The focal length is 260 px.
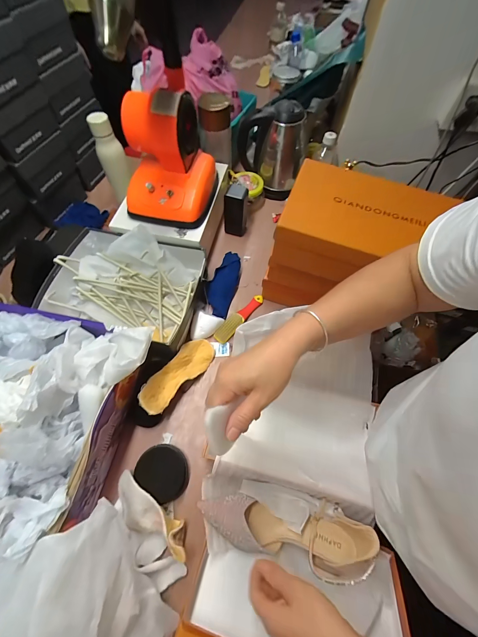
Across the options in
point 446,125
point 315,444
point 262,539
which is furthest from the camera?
point 446,125

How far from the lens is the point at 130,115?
1.698 feet

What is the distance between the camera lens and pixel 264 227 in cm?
79.0

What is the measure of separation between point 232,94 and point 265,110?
0.550ft

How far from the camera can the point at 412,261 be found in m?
0.325

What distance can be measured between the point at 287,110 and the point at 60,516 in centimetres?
92.3

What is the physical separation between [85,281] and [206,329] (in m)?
0.293

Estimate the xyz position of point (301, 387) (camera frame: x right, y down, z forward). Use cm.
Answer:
(12.0, 13.2, 50.8)

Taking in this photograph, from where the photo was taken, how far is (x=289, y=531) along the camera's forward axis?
0.410 meters

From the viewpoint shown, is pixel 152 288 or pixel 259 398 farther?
pixel 152 288

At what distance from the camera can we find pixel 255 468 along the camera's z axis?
42.7cm

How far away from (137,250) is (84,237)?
0.467 feet

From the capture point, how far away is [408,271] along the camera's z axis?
1.068 ft

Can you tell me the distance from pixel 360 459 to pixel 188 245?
1.877 feet

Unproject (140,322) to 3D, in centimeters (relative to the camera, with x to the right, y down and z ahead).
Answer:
(-23.1, 1.0, 62.2)

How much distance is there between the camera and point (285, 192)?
820mm

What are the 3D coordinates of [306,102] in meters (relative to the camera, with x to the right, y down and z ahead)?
(0.198, -0.634, 0.774)

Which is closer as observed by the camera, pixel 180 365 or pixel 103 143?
pixel 180 365

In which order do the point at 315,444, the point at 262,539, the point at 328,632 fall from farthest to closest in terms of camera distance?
1. the point at 315,444
2. the point at 262,539
3. the point at 328,632

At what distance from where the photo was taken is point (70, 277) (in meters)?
0.596

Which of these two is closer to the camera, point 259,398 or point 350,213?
point 259,398

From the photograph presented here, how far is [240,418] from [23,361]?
0.392 m

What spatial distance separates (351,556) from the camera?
0.386 metres
